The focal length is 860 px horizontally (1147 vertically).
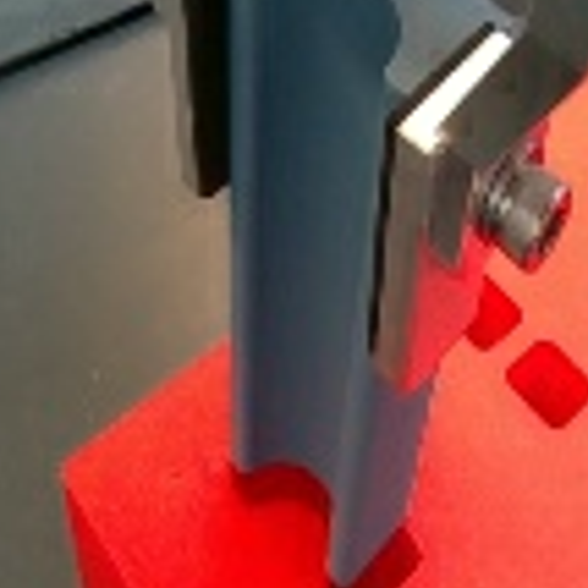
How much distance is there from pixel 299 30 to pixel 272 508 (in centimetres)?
9.1

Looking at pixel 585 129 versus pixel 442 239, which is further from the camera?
pixel 585 129

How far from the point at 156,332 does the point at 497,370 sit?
0.118 meters

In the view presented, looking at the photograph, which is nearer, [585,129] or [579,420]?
[579,420]

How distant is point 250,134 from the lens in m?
0.146

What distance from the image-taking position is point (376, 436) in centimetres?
15.7

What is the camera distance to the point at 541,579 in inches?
7.58

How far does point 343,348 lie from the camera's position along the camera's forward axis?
6.53 inches

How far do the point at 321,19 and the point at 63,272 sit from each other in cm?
18.8

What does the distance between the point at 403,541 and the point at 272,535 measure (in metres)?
0.031

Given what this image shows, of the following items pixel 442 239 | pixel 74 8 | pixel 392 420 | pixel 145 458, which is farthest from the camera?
pixel 74 8

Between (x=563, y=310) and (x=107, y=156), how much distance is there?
18.0 centimetres

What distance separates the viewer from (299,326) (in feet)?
0.553

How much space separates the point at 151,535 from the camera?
0.629ft

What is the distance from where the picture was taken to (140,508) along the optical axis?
7.69 inches

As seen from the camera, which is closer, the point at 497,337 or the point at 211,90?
the point at 211,90

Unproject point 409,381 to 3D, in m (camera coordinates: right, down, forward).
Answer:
(0.017, 0.010, 0.127)

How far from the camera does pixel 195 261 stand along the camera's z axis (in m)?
0.308

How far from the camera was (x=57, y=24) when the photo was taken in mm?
363

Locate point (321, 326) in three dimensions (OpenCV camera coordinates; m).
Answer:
(0.005, 0.005, 0.166)

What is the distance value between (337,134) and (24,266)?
0.618 ft

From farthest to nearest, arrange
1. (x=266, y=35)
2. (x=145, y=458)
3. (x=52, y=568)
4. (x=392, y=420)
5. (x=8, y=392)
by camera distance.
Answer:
(x=8, y=392)
(x=52, y=568)
(x=145, y=458)
(x=392, y=420)
(x=266, y=35)

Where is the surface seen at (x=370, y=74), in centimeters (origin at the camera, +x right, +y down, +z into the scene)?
(1.2, -2.5, 13.6)
